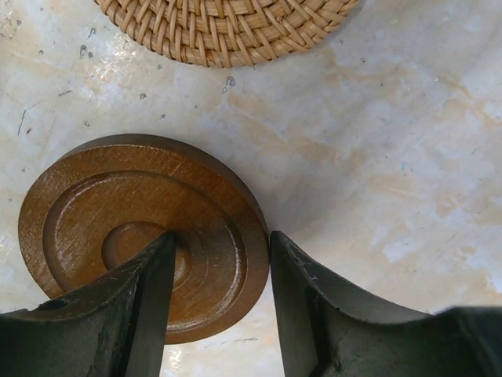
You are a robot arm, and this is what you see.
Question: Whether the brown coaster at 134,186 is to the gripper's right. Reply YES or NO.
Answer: NO

